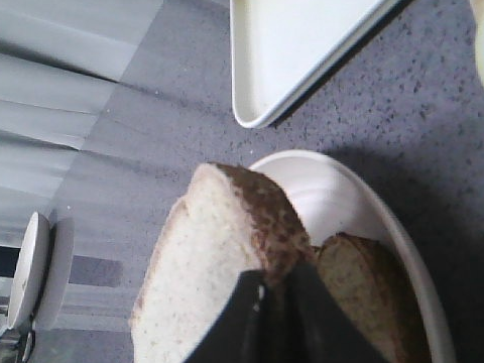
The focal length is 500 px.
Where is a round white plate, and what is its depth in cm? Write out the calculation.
Position in the image: (32, 256)
Edge pixels: (17, 327), (42, 216)
Apparent size = √((42 − 17)² + (327 − 216)²) = 114 px
Actual size ≈ 20.1 cm
Distance = focal length × actual size ÷ apparent size = 500 × 20.1 ÷ 114 = 88.2 cm
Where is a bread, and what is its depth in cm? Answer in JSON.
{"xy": [234, 224], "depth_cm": 13.1}
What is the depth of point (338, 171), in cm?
18.2
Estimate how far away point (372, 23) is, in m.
0.23
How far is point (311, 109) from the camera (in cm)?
26.5
